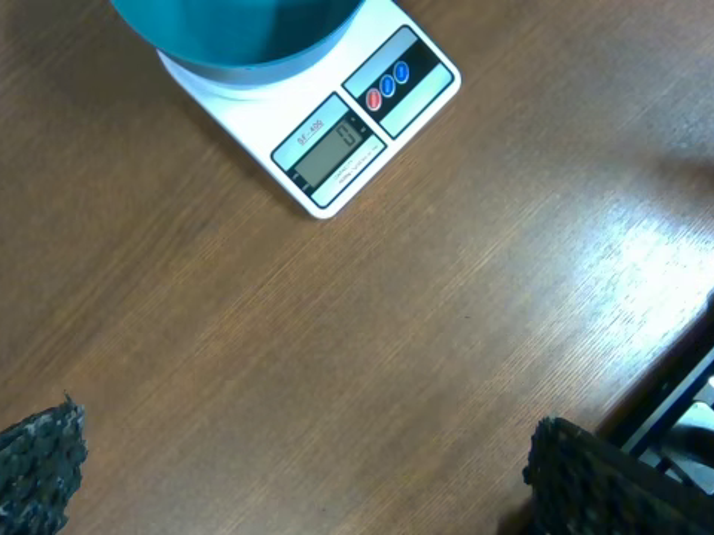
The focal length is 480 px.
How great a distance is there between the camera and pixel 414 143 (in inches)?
14.69

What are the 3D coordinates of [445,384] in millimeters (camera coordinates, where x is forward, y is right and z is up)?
(363, 64, -86)

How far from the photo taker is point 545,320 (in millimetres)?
374

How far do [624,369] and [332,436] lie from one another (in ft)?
0.734

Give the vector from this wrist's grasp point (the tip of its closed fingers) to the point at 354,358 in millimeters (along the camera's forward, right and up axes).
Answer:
(263, 7, -34)

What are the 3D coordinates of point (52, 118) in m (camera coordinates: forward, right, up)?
(0.347, -0.232, 0.114)

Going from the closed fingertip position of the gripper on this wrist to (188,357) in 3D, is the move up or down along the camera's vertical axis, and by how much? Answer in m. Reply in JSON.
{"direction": "down", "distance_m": 0.032}

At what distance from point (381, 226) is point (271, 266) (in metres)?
0.088

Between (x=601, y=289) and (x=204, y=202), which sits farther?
(x=601, y=289)

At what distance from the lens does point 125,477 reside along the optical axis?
335mm

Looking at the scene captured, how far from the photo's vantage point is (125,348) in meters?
0.341

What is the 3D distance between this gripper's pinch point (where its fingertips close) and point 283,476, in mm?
282

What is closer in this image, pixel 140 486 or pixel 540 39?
pixel 140 486

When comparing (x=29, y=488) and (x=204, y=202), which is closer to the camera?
(x=29, y=488)

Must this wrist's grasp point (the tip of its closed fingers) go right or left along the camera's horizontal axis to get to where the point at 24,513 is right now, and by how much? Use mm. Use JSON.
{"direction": "left", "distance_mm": 46}

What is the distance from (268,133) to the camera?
1.116ft

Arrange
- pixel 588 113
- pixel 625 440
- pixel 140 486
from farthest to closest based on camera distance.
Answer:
1. pixel 588 113
2. pixel 625 440
3. pixel 140 486

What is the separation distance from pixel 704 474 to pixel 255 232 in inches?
14.04

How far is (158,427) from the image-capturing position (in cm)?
34.0

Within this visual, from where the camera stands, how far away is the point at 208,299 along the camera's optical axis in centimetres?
35.0

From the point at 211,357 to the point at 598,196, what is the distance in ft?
1.039

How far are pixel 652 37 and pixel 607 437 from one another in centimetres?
31.2

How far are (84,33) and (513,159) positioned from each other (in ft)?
1.135

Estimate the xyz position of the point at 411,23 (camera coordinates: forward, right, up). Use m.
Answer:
(0.358, 0.039, 0.180)

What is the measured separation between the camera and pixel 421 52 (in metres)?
0.359

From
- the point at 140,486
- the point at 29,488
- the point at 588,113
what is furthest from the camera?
the point at 588,113

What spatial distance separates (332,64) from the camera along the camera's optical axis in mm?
347
